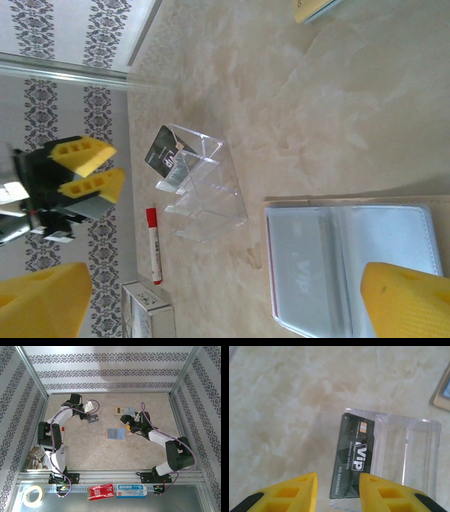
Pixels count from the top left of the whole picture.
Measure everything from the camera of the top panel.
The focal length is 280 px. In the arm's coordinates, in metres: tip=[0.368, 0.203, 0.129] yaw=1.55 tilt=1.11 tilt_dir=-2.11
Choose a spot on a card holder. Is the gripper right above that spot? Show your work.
Card holder: pixel (394, 239)
Going straight down, the gripper lands at: (401, 237)
Error right in the image ~ -0.004 m
Error up in the image ~ -0.002 m
Image right, in the arm's axes = (cos(yaw), sin(yaw)) = (cos(1.55), sin(1.55)) = (0.021, 1.000)
Image up, in the arm's axes = (-sin(yaw), cos(yaw)) = (-1.000, 0.021)
Move = error right * image right + error up * image up = -0.004 * (0.021, 1.000) + (-0.002) * (-1.000, 0.021) = (0.002, -0.004) m
New position = tip + move = (0.368, 0.203) + (0.002, -0.004) = (0.370, 0.199) m
Length of the move = sqrt(0.002**2 + (-0.004)**2) = 0.004 m
Lined up (within 0.02 m)? 0.004 < 0.02, so yes
